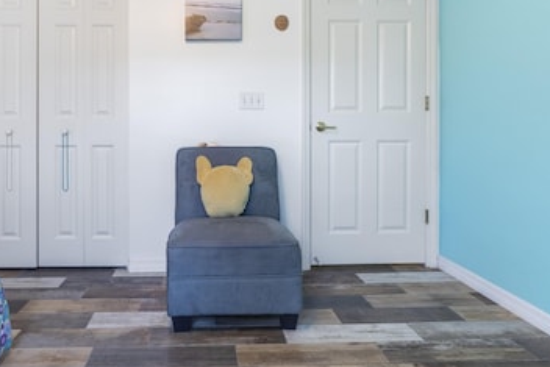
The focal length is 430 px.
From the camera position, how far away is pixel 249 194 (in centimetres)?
262

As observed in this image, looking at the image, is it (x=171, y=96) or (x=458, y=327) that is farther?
(x=171, y=96)

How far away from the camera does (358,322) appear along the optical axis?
2.30 metres

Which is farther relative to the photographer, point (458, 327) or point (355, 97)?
point (355, 97)

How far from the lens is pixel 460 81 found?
283 centimetres

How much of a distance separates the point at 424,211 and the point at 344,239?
1.94ft

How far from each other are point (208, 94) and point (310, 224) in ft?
3.68

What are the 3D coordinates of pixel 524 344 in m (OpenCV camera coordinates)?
(1.08, 0.69, 2.18)

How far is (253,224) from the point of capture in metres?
2.34

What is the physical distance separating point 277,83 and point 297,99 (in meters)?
0.17

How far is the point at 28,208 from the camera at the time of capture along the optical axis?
109 inches

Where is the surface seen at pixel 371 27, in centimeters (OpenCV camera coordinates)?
(64, -108, 296)

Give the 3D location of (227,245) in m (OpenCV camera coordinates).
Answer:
(-0.24, 0.29, 2.07)

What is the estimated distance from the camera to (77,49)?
8.80 feet

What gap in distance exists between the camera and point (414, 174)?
3154mm

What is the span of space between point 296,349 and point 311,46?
1.88 m

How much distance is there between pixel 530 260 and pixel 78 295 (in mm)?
2406

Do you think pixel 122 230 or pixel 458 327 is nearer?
pixel 458 327

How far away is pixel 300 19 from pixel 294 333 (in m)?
1.93

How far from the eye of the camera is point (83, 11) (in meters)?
2.66

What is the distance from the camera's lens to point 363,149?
3.07 meters
